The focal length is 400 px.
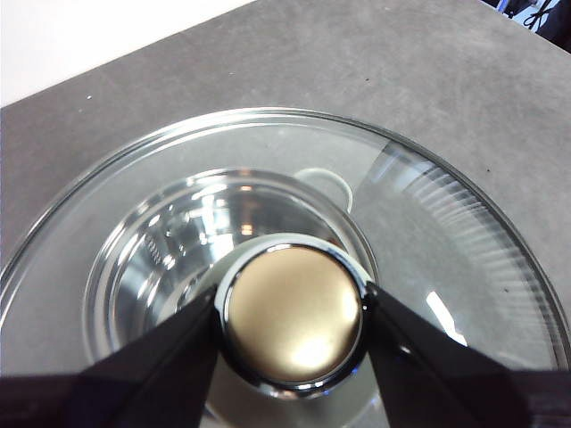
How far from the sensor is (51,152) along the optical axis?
561 mm

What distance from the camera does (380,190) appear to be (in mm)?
558

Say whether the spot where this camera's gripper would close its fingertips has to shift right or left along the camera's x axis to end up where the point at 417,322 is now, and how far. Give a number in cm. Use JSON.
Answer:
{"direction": "right", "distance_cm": 3.1}

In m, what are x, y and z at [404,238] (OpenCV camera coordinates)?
(0.146, 0.031, 0.526)

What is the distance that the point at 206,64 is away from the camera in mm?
685

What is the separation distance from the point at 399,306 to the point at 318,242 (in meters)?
0.028

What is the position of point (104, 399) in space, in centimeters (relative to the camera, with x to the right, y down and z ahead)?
(-2.8, 2.8, 6.2)

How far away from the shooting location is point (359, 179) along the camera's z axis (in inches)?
21.63

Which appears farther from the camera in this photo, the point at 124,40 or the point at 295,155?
the point at 124,40

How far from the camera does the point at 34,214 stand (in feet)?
1.675

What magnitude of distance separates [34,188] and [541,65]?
86.1 centimetres

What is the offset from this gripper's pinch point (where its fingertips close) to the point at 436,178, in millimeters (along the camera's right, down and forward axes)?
(75, -45, 78)

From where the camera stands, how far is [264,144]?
55.7 centimetres

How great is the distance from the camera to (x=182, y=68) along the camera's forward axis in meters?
0.676

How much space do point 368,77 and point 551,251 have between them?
1.284 ft

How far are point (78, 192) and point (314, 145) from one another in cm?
41.7

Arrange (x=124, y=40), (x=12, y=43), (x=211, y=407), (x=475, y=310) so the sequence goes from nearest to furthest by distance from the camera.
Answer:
(x=211, y=407) < (x=475, y=310) < (x=12, y=43) < (x=124, y=40)

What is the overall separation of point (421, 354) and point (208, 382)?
0.058 m

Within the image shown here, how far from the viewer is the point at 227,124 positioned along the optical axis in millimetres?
210

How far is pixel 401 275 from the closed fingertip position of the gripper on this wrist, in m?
0.396

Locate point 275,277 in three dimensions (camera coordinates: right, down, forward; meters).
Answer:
(-0.005, 0.017, 0.111)

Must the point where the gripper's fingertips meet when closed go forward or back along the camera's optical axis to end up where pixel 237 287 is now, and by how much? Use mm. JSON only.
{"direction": "back", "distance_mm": 23}

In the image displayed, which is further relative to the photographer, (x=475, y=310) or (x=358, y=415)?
(x=475, y=310)

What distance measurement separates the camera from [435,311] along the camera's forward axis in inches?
19.04

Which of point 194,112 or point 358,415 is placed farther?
point 194,112

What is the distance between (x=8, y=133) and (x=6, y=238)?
177mm

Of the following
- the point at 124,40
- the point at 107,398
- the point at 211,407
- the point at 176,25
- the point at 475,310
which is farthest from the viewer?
the point at 176,25
